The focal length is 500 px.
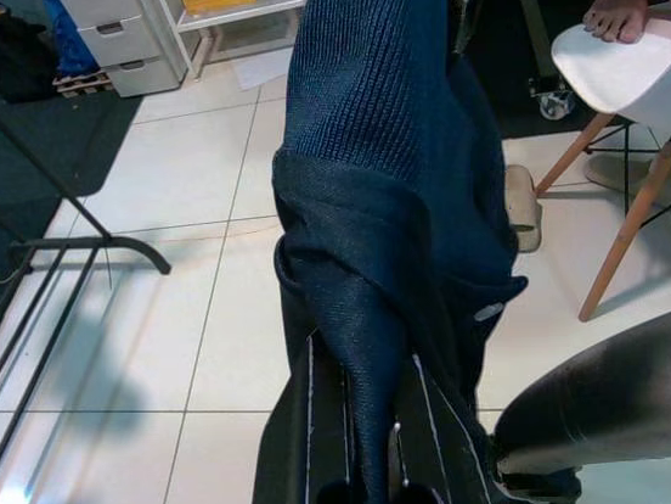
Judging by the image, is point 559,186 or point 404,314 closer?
point 404,314

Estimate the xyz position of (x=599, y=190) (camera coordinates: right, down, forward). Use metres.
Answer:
(0.589, -0.137, 1.112)

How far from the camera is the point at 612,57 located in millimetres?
806

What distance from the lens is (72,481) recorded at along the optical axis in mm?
911

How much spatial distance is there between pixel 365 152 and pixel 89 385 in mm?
1127

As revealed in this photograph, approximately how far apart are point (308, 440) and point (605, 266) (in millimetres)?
883

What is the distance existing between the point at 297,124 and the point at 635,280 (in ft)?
3.445

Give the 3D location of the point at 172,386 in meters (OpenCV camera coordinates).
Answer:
(-0.345, 0.282, 1.010)

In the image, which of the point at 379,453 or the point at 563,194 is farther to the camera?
the point at 563,194

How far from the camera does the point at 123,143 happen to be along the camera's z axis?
1.574 metres

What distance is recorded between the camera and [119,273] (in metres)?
1.220

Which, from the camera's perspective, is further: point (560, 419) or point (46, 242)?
point (46, 242)

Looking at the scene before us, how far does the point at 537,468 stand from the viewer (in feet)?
1.507

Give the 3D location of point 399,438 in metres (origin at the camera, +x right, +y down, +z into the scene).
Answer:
(0.009, 0.027, 0.069)

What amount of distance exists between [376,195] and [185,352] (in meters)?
1.050

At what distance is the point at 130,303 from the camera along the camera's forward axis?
1.155 m

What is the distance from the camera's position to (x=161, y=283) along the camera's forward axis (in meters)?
1.183

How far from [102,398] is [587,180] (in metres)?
1.174

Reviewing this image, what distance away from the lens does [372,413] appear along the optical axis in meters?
0.073

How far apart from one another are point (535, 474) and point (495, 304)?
14.73 inches

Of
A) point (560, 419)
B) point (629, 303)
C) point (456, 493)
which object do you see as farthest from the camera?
point (629, 303)

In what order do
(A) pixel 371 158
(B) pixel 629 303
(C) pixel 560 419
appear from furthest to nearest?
(B) pixel 629 303
(C) pixel 560 419
(A) pixel 371 158

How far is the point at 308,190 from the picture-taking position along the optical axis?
9.7 centimetres
